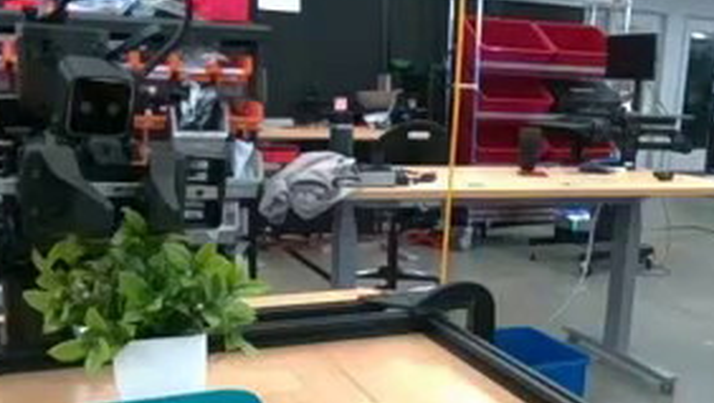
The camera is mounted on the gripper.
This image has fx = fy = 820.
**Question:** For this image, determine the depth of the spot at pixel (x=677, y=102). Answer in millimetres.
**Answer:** I'd estimate 5836 millimetres.

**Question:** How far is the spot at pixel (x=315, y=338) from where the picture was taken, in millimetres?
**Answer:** It's about 812 millimetres away.

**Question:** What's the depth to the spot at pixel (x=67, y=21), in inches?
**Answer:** Depth: 25.2 inches.

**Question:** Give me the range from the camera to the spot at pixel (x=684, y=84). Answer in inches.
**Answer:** Estimated at 231.3 inches.

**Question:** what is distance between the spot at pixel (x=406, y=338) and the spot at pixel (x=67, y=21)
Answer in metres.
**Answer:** The distance is about 0.426 metres.

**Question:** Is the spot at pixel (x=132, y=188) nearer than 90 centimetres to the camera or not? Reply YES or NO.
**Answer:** YES

